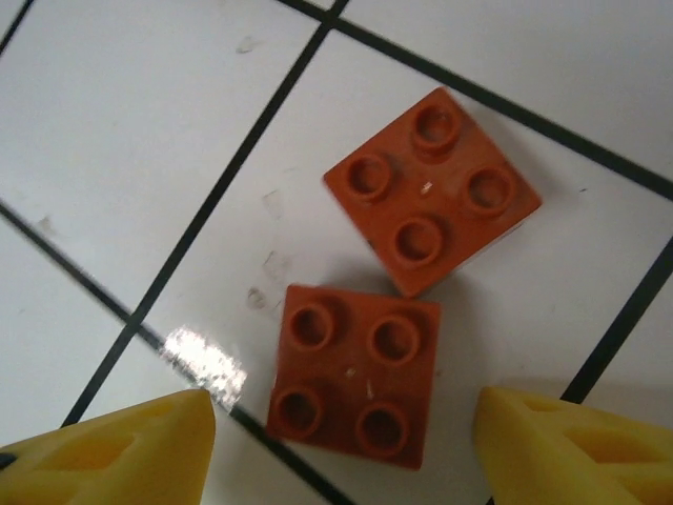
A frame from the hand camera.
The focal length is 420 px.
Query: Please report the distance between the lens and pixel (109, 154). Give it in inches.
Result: 5 in.
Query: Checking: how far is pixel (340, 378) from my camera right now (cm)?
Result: 8 cm.
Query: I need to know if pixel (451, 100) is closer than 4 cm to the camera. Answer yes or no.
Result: No.
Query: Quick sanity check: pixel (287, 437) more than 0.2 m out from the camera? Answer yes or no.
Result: No.
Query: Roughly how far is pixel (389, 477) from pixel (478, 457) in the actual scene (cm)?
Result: 2 cm.
